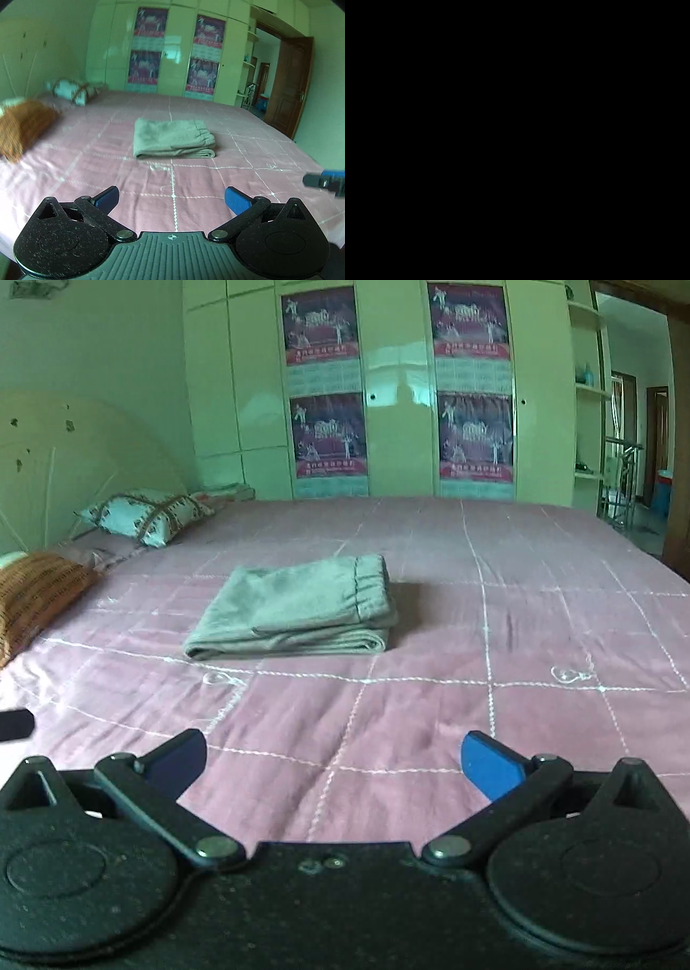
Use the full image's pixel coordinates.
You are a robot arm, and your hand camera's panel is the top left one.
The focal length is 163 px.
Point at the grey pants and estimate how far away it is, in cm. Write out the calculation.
Pixel: (172, 139)
Opposite edges: (133, 138), (214, 138)
Apparent span = 214 - 133 = 81 px
True span: about 30.6 cm
Distance = focal length * true span / apparent span = 163 * 30.6 / 81 = 61.6 cm
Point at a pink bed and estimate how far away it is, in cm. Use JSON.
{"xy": [108, 172], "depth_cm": 43.0}
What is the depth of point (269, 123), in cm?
275.1
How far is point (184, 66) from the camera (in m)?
1.852
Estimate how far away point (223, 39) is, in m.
1.677
